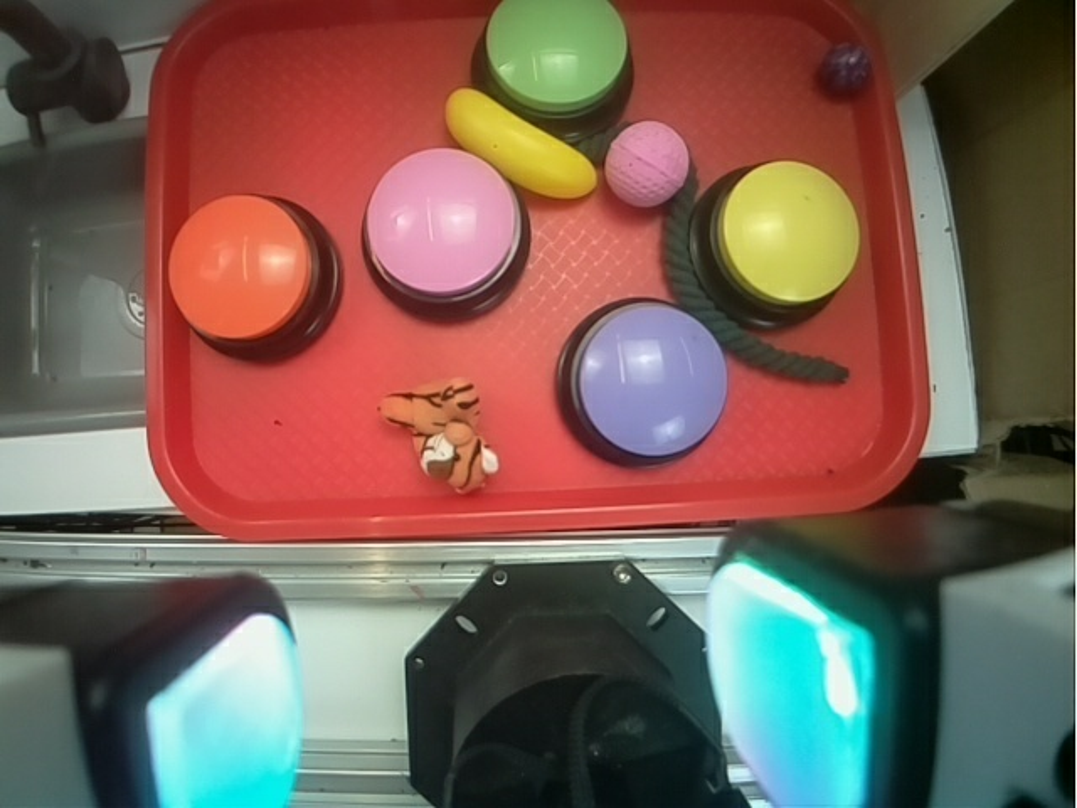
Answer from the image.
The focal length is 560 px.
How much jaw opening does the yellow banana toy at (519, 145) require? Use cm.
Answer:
My estimate is 2.9 centimetres.
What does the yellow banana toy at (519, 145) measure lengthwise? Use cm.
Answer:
8.5 centimetres.
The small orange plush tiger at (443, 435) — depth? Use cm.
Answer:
26.5 centimetres from the camera.
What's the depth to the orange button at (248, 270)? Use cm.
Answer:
Roughly 26.0 centimetres.
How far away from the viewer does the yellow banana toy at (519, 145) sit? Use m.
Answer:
About 0.273 metres from the camera.
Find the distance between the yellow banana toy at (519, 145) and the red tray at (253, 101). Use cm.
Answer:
~15.8 centimetres
